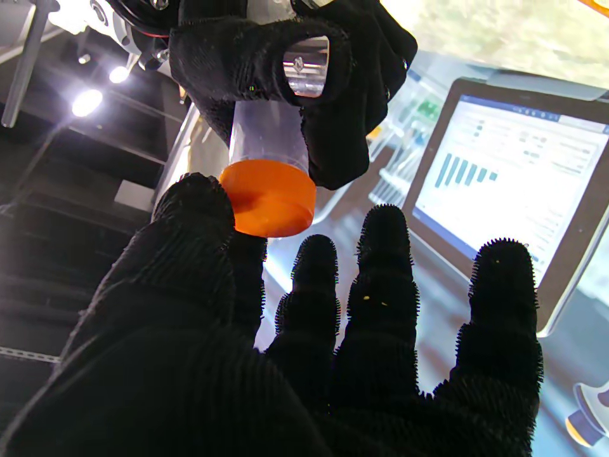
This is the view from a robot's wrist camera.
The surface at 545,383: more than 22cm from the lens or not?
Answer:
Yes
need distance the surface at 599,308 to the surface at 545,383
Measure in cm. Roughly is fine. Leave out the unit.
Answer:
13
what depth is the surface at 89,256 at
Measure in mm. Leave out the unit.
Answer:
3078
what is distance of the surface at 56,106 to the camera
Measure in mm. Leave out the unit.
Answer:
3956
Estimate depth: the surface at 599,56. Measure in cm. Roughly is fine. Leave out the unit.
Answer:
42
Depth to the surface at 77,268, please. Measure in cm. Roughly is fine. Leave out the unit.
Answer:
288
